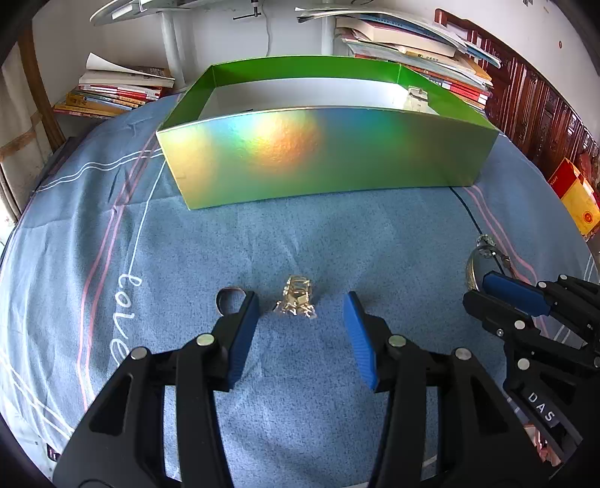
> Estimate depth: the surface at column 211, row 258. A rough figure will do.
147 mm
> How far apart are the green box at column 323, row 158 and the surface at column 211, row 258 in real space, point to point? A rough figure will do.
101 mm
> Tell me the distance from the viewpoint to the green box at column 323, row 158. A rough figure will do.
149 mm
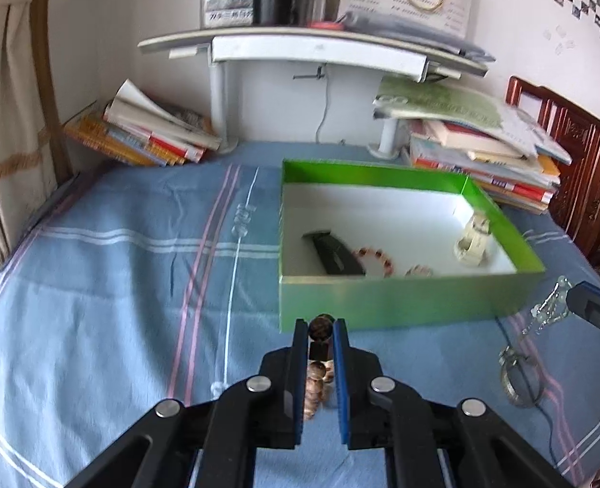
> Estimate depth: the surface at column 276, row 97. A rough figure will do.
579 mm
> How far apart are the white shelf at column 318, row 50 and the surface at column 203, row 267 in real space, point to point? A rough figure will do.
275 mm
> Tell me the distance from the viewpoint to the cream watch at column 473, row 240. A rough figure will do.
306 mm
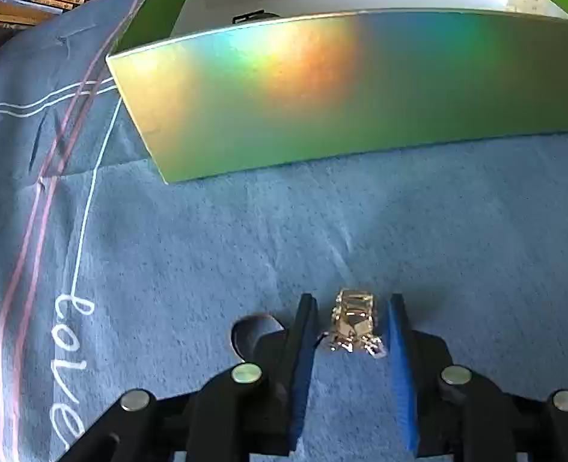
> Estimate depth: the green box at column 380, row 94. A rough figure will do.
138 mm
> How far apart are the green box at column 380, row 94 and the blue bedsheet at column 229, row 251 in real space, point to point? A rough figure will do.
89 mm
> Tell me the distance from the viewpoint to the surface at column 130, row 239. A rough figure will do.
162 mm
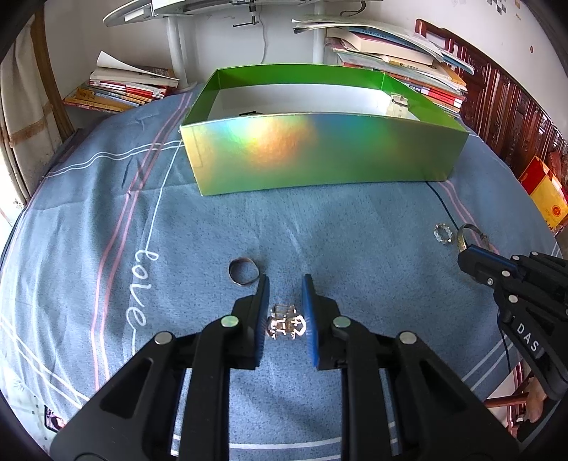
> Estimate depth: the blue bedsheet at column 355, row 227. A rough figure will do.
173 mm
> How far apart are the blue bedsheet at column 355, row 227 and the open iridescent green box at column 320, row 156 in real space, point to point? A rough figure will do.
65 mm
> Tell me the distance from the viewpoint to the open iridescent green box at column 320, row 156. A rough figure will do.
171 mm
